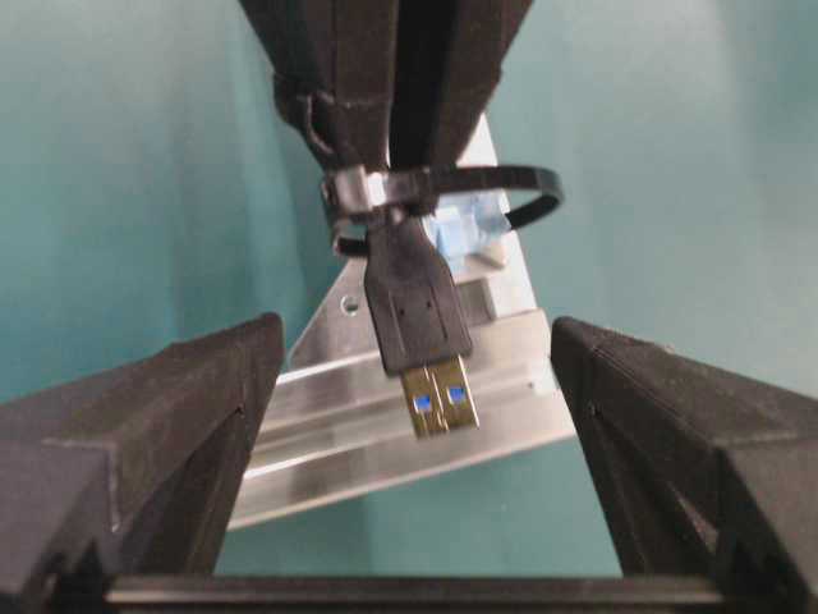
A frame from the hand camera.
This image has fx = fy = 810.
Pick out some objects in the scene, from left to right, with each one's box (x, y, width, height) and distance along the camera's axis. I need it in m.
- silver metal bracket: [230, 233, 344, 295], 0.183 m
- clear blue plastic part: [423, 191, 87, 80], 0.180 m

